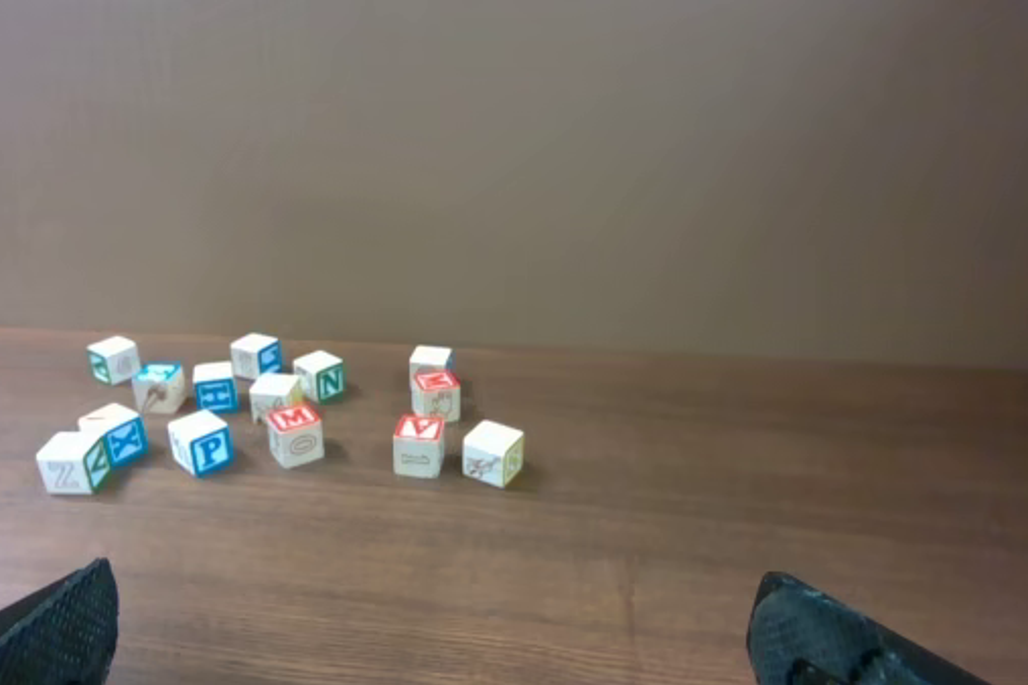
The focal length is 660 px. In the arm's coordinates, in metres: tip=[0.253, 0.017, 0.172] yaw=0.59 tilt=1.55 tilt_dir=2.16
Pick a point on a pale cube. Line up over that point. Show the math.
Pale cube: pixel (420, 432)
Spot straight below the gripper: below the picture
Error right in the picture ~ -0.008 m
Error up in the picture ~ 0.304 m
Picture right, in the arm's axes = (cos(yaw), sin(yaw)) = (cos(0.59), sin(0.59)) = (0.831, 0.556)
Picture up, in the arm's axes = (-sin(yaw), cos(yaw)) = (-0.556, 0.831)
Move = error right * picture right + error up * picture up = -0.008 * (0.831, 0.556) + 0.304 * (-0.556, 0.831) = (-0.176, 0.248) m
Target = tip + move = (0.253, 0.017) + (-0.176, 0.248) = (0.077, 0.265) m
Distance to move = sqrt((-0.176)**2 + 0.248**2) = 0.304 m
Lined up to begin with (within 0.02 m)? 0.304 >= 0.02, so no
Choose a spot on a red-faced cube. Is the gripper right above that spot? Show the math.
Red-faced cube: pixel (292, 422)
Spot straight below the gripper: below the picture
Error right in the picture ~ -0.095 m
Error up in the picture ~ 0.315 m
Picture right, in the arm's axes = (cos(yaw), sin(yaw)) = (cos(0.59), sin(0.59)) = (0.831, 0.556)
Picture up, in the arm's axes = (-sin(yaw), cos(yaw)) = (-0.556, 0.831)
Move = error right * picture right + error up * picture up = -0.095 * (0.831, 0.556) + 0.315 * (-0.556, 0.831) = (-0.254, 0.209) m
Target = tip + move = (0.253, 0.017) + (-0.254, 0.209) = (-0.001, 0.226) m
Distance to move = sqrt((-0.254)**2 + 0.209**2) = 0.329 m
Lined up (within 0.02 m)? 0.329 >= 0.02, so no
